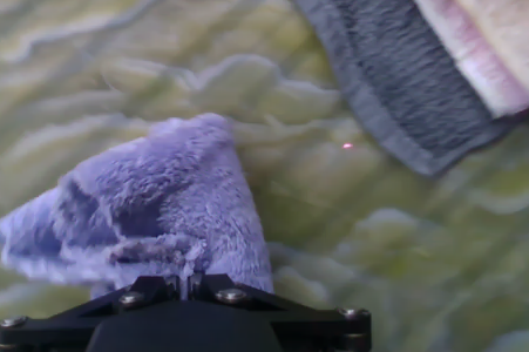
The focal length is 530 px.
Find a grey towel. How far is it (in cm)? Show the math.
Location: (419, 109)
Opposite edges: (335, 72), (413, 3)
Size in the image = √((413 - 335)² + (72 - 3)²) = 104 px
True size ≈ 5.4 cm
Distance from the camera = focal length × true size / size in the image = 530 × 5.4 / 104 = 27.5 cm
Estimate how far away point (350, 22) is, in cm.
28.6
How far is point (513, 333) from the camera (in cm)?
30.1
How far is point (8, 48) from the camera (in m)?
0.292
